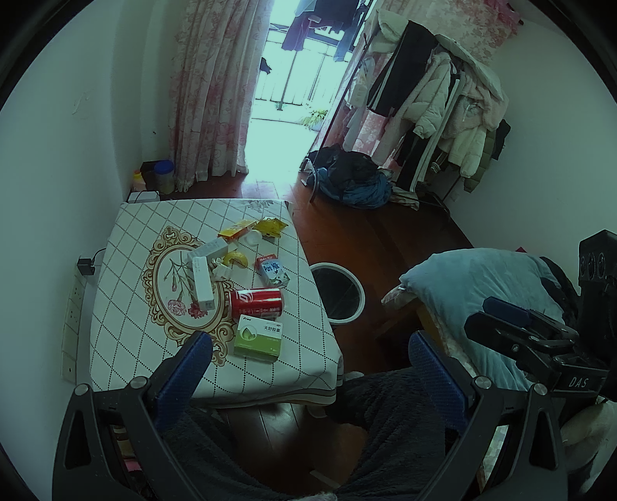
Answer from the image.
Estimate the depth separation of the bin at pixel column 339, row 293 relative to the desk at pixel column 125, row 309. 53.9cm
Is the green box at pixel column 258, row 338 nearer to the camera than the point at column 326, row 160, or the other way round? The green box at pixel column 258, row 338
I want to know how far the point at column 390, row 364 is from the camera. 96.9cm
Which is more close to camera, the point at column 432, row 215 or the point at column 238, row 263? The point at column 238, row 263
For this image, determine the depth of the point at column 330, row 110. 138.5cm
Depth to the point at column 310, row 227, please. 142.2cm
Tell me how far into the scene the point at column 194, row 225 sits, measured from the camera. 61.2cm
